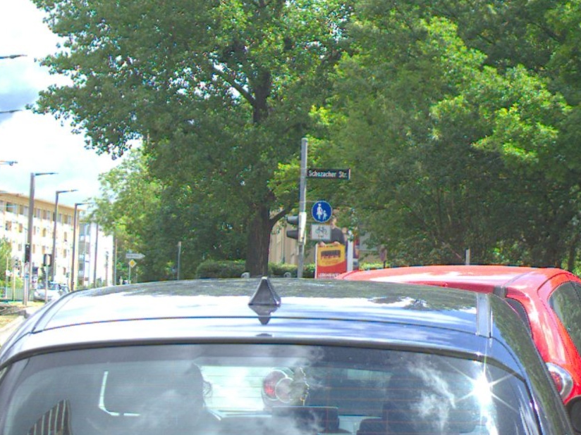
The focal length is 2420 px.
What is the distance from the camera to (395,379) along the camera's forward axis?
4.92m

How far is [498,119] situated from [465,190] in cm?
768

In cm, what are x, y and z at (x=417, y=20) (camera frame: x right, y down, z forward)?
(278, -429, 5324)

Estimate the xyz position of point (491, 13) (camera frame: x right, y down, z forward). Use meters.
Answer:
(4.39, -4.42, 52.82)

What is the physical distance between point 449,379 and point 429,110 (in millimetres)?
44752

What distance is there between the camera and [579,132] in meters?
43.6

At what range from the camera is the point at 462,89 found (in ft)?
168

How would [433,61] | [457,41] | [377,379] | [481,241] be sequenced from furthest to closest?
[433,61], [481,241], [457,41], [377,379]

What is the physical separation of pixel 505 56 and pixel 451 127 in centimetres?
398

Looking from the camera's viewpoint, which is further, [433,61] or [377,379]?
[433,61]

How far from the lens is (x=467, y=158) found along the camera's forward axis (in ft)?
163

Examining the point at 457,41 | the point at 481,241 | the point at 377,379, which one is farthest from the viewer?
the point at 481,241

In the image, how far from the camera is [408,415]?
609 cm

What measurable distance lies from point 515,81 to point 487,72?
0.53 metres

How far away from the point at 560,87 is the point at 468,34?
6.49ft

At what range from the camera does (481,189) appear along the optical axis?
167 feet

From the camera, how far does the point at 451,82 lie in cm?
5078

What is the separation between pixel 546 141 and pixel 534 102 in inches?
44.1

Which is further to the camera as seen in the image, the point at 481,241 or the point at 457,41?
the point at 481,241

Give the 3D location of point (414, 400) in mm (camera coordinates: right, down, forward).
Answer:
(257, 374, 4974)

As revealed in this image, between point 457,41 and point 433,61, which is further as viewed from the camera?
point 433,61

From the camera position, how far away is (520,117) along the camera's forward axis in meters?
44.6

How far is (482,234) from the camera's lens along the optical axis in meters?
51.1
